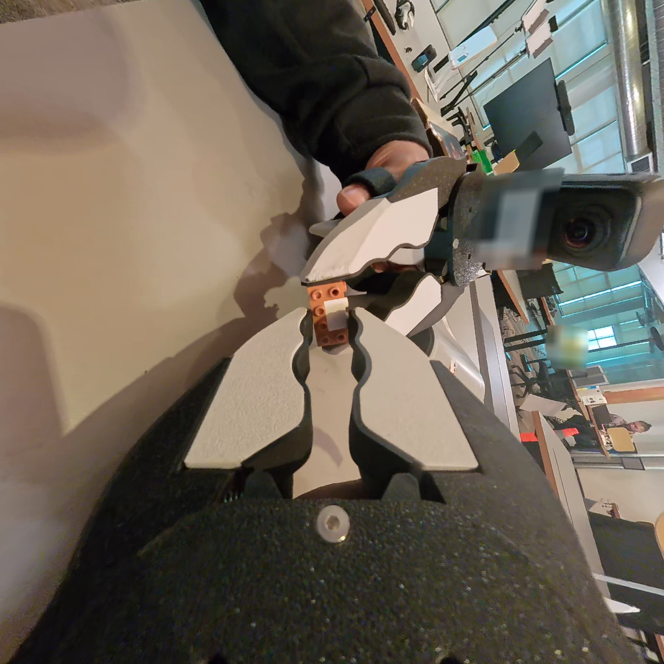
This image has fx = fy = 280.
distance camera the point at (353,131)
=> Depth: 227 mm.
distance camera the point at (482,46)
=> Depth: 1620 mm.
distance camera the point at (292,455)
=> Depth: 71 mm.
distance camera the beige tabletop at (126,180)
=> Depth: 140 mm.
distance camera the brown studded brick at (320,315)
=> Depth: 131 mm.
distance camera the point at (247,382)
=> Depth: 84 mm.
